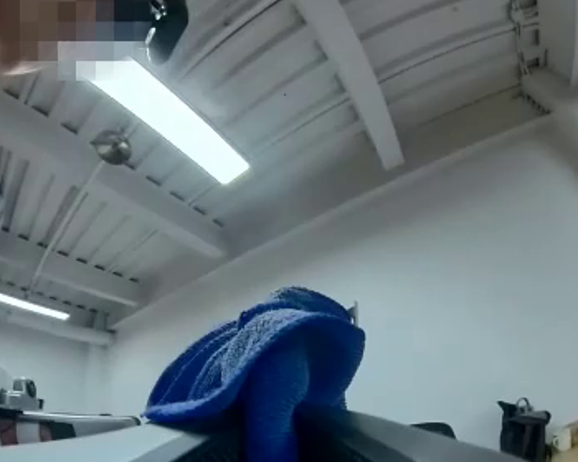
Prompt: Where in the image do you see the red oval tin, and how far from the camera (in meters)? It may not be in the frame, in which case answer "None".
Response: None

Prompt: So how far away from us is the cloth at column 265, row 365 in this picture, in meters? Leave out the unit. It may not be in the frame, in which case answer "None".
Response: 0.08

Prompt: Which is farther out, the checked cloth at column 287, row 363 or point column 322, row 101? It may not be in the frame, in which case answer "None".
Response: None

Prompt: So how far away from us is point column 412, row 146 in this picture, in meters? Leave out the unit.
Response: 1.70

